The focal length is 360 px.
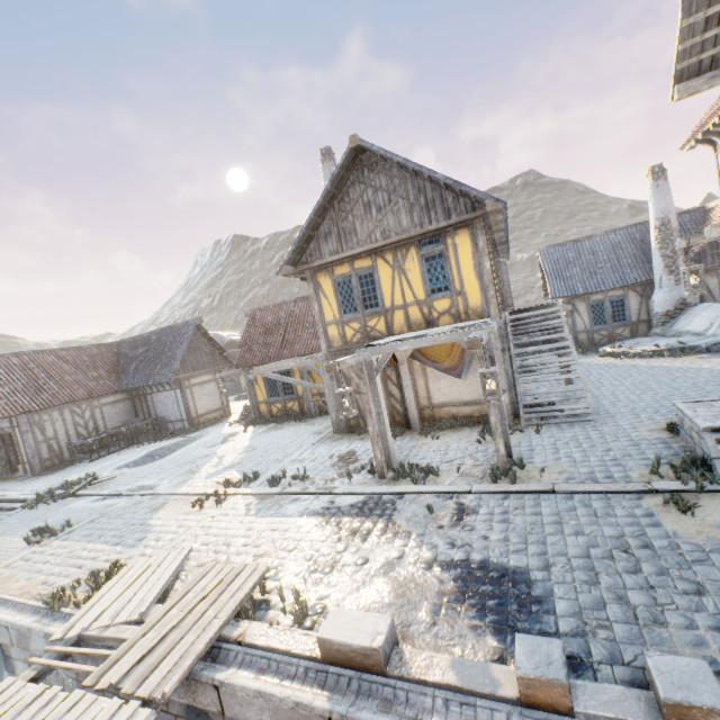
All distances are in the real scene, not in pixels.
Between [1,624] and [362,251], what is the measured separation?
11.2 m

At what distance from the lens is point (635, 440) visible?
7.73m

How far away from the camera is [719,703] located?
254cm

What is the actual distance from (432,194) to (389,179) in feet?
4.59

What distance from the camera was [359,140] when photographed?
1018 cm

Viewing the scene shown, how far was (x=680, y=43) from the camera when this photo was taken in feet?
23.4

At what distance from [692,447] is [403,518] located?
5591mm

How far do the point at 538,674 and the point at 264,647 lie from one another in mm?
2936

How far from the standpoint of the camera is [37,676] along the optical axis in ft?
14.8

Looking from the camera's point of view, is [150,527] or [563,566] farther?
[150,527]

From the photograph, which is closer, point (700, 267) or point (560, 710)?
point (560, 710)

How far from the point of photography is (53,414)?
57.5 feet

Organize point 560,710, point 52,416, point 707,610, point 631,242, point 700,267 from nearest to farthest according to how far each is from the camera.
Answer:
point 560,710, point 707,610, point 700,267, point 52,416, point 631,242

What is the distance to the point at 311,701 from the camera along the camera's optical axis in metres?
3.50

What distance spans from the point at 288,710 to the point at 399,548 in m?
2.56

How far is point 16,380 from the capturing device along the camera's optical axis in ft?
57.5

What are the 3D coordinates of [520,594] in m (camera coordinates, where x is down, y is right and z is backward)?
(2.83, 1.93, -4.34)

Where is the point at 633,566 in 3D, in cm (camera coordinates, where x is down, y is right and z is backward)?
(253, 335, -441)

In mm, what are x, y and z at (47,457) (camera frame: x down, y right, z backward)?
(4612, -14796, -17062)

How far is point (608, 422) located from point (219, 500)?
32.1 ft

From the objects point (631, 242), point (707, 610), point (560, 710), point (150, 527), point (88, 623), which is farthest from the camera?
point (631, 242)

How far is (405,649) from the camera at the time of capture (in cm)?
375
